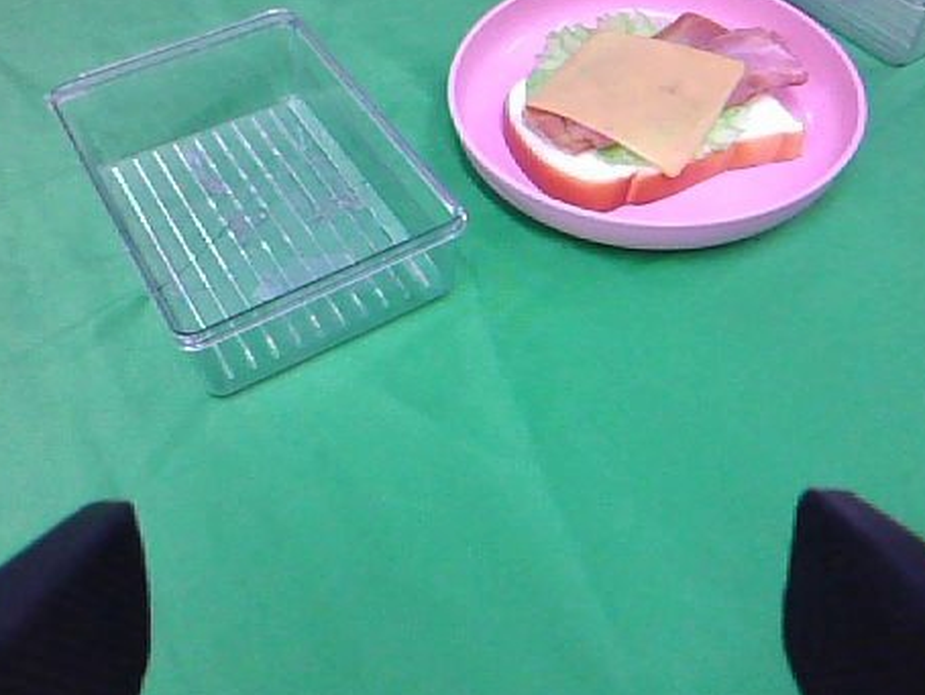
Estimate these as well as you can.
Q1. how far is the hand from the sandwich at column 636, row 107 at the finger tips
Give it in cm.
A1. ~41.6 centimeters

